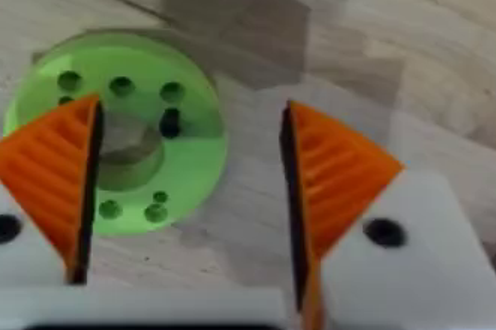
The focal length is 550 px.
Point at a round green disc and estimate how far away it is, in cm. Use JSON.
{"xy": [159, 168], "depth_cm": 22.1}
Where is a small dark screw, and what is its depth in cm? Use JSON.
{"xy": [385, 231], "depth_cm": 12.0}
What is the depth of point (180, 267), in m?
0.27
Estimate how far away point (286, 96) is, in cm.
23.0
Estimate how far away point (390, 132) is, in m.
0.24
